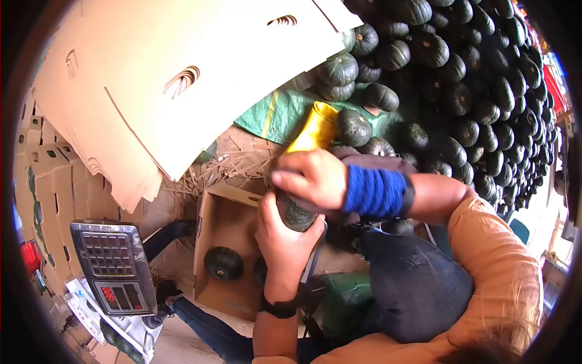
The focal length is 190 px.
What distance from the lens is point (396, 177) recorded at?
22.8 centimetres

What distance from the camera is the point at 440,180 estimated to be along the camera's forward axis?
0.735 feet

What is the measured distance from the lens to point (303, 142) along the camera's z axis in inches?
18.10

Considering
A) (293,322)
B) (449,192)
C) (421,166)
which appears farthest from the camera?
(421,166)

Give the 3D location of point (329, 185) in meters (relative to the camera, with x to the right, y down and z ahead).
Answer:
(0.039, 0.007, 0.219)

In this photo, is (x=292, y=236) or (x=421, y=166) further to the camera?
(x=421, y=166)

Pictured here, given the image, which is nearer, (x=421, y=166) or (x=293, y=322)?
(x=293, y=322)

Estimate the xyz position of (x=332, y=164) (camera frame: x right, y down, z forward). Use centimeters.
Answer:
(4.5, -1.9, 23.4)

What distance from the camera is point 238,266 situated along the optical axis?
15.72 inches

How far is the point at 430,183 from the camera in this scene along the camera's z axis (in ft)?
0.745

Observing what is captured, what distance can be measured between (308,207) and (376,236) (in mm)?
200

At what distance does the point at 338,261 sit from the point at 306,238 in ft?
1.279

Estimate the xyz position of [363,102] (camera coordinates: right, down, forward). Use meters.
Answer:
(0.181, -0.210, 0.458)

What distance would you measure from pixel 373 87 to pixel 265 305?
20.46 inches

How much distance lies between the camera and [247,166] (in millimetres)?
503

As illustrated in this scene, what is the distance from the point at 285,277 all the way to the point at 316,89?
43.0 centimetres

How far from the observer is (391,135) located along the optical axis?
49.8cm

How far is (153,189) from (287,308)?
0.260 meters

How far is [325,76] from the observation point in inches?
14.80

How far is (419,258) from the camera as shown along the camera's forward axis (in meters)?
0.173

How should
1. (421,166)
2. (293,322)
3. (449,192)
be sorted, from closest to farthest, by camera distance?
(449,192), (293,322), (421,166)

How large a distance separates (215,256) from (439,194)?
463mm

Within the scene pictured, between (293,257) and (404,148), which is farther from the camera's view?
(404,148)
